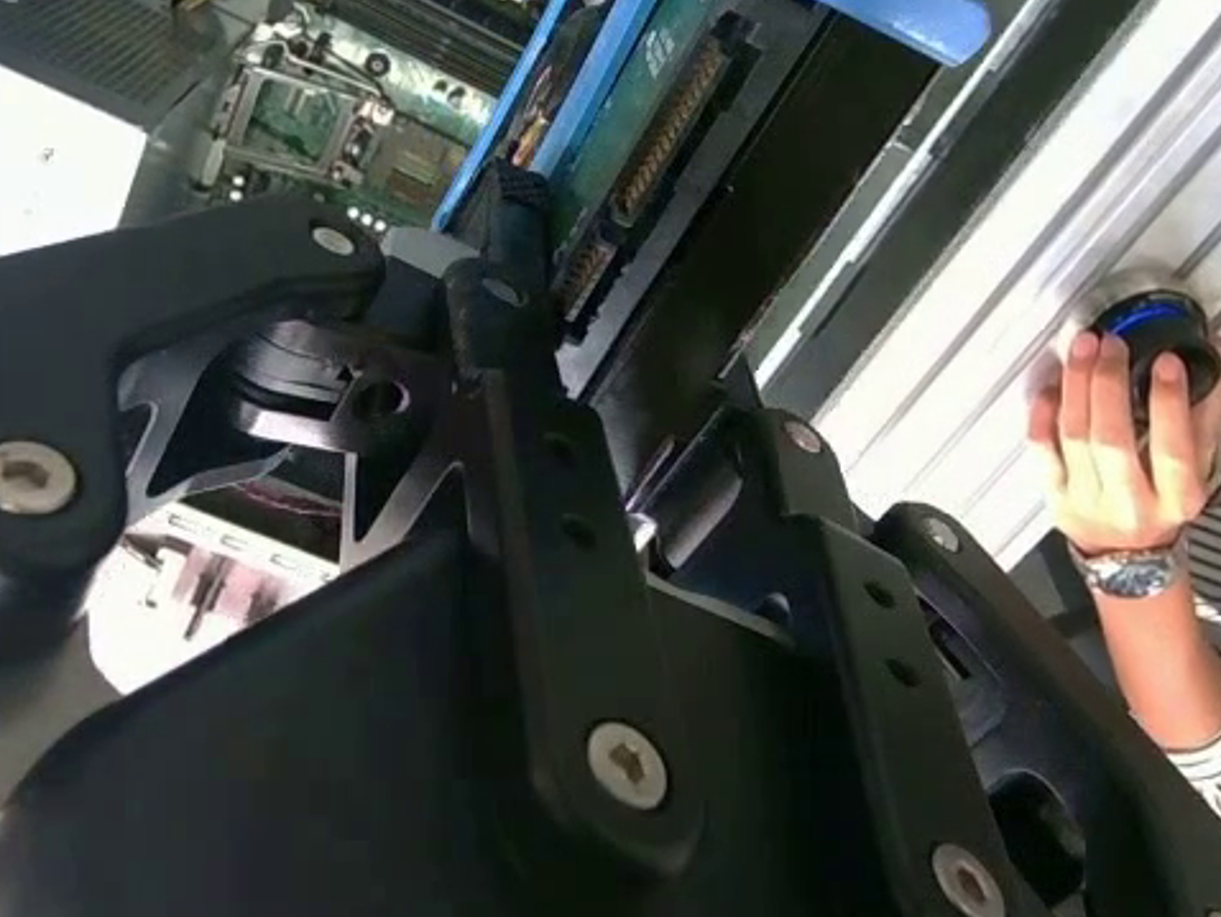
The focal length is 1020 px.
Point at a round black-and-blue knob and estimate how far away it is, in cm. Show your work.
Location: (1153, 333)
Endpoints: (1130, 367), (1208, 330)
Apparent span = sqrt((1208 - 1130)**2 + (367 - 330)**2) = 86 px
Physical span ~ 4.4 cm
Depth = focal length * physical span / apparent span = 1020 * 4.4 / 86 = 52.2 cm
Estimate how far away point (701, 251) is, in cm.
12.4
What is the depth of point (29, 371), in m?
0.07
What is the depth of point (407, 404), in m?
0.11
